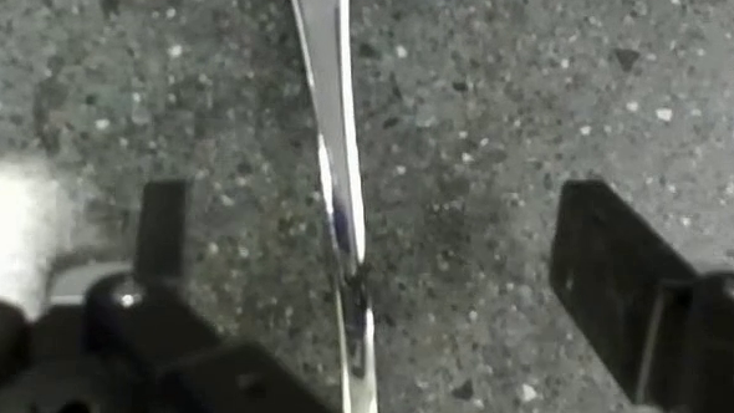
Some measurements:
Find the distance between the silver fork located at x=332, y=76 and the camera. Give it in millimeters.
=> 179
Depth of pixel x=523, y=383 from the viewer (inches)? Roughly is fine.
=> 8
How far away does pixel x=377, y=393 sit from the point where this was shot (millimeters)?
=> 186
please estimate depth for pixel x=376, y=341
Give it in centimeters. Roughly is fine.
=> 19
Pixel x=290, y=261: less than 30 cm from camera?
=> Yep.
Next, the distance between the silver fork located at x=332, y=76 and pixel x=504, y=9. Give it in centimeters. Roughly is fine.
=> 4
